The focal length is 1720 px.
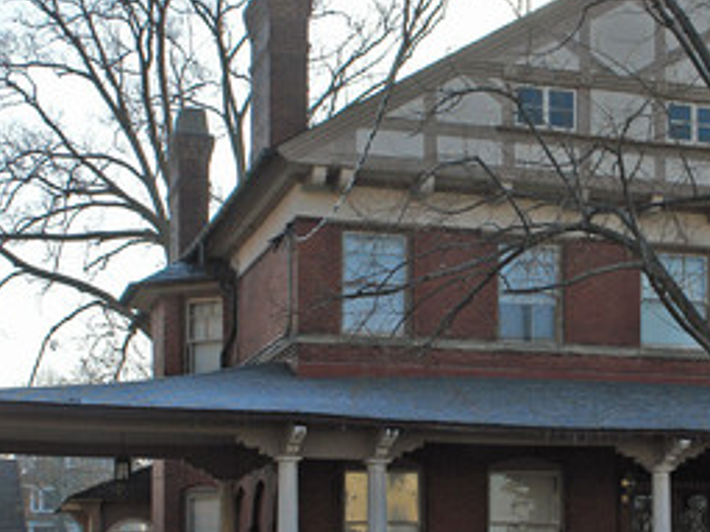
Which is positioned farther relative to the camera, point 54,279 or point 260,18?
point 54,279

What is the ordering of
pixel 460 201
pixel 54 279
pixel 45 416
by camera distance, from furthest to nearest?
pixel 54 279
pixel 460 201
pixel 45 416

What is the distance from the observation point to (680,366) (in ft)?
79.5

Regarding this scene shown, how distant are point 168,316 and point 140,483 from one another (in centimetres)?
382

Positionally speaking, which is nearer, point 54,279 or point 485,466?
point 485,466

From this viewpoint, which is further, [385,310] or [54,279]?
[54,279]

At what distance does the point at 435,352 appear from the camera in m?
23.4

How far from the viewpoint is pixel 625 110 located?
23662 millimetres

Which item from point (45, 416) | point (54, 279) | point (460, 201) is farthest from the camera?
point (54, 279)

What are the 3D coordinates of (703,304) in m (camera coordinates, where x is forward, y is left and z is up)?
(24.47, -5.02, -0.56)

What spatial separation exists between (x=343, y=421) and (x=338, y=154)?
13.5 ft

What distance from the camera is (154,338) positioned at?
100 ft

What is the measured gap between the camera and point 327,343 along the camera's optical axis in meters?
23.1

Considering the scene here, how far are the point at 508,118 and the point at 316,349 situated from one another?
4127 mm

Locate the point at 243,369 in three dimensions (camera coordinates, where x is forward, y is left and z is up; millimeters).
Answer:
(23631, 1504, -1406)

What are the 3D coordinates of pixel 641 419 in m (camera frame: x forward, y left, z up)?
(21.75, -3.67, -1.96)

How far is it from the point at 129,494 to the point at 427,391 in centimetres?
1026

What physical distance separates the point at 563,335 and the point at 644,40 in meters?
4.35

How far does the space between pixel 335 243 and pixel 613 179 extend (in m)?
3.85

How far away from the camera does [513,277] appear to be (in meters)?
23.9

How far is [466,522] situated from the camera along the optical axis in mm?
23402

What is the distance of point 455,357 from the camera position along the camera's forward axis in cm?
2356

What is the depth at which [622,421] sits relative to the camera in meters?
21.5
